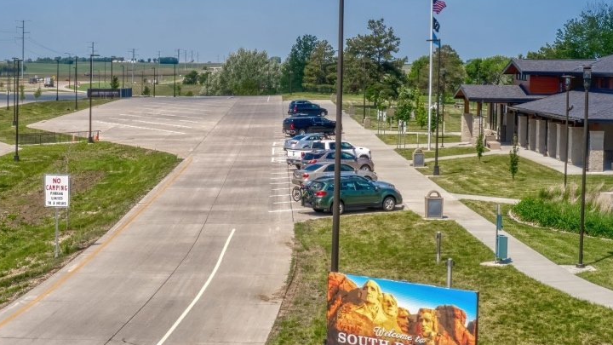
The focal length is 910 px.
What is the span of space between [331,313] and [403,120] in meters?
54.7

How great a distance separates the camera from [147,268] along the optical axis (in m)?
28.5

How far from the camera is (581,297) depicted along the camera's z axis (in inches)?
965

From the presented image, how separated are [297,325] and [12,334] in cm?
698

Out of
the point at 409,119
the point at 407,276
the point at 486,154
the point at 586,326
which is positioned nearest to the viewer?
the point at 586,326

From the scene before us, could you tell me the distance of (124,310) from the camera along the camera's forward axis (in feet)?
78.7

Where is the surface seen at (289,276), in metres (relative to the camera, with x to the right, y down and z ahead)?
(-0.54, 3.12, 27.92)

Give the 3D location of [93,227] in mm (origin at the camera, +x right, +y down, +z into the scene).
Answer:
(-8399, 2160, 35488)

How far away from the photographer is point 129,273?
27949 millimetres

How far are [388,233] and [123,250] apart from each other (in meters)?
9.70

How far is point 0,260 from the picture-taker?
3266 cm

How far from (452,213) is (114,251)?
1393 cm

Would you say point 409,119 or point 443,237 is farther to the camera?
point 409,119

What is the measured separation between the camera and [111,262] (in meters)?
29.2

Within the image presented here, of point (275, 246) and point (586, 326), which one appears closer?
point (586, 326)

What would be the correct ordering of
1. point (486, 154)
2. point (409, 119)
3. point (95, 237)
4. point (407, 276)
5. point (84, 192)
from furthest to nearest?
point (409, 119), point (486, 154), point (84, 192), point (95, 237), point (407, 276)

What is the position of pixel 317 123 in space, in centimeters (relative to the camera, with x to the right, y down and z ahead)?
(80, -370, 6978)

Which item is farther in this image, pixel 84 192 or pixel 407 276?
pixel 84 192

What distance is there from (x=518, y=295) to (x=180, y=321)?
8957mm

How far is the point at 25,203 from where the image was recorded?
1807 inches

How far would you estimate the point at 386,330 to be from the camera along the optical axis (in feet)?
45.3

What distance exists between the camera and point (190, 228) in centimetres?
3466

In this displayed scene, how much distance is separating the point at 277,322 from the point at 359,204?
1493cm
